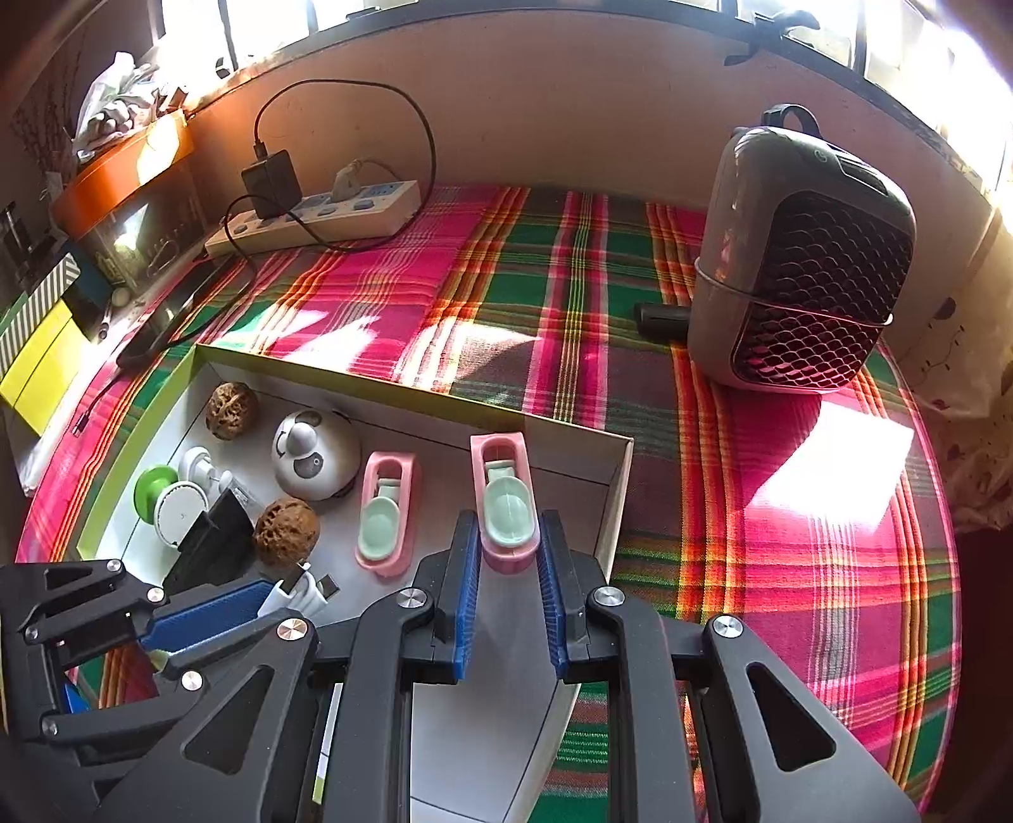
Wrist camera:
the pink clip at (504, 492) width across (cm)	1.7
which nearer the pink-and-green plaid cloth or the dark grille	dark grille
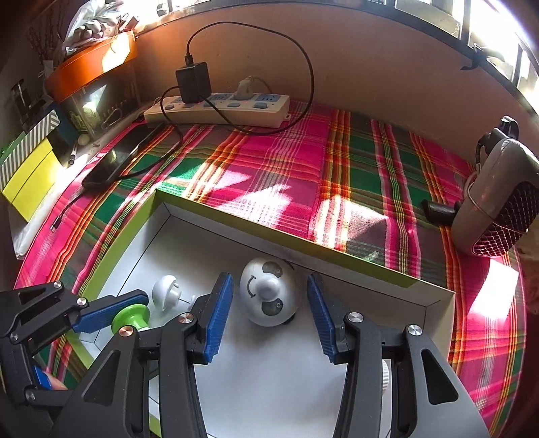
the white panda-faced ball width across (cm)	3.5
